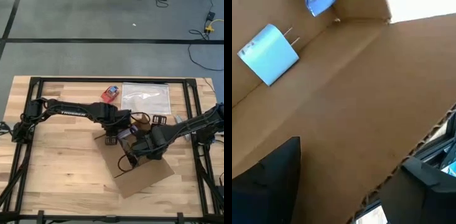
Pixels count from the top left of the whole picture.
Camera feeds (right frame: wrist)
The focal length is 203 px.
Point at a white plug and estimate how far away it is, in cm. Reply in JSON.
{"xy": [268, 55], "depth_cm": 19.4}
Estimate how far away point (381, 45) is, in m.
0.147
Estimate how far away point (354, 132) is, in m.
0.101
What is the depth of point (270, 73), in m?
0.201
